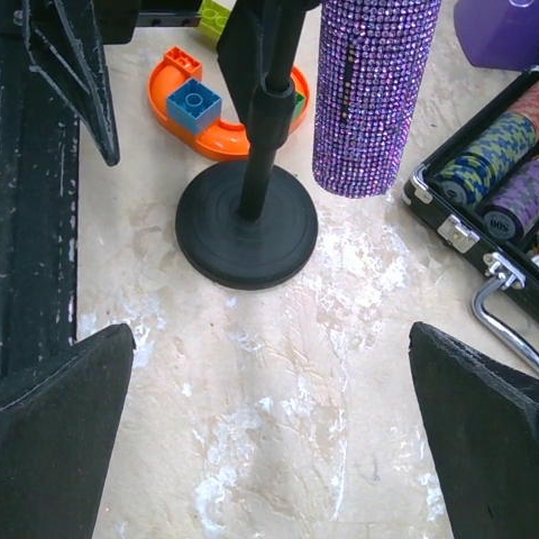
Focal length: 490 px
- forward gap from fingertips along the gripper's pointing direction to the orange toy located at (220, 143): 26.9 centimeters
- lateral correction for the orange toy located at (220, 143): Left
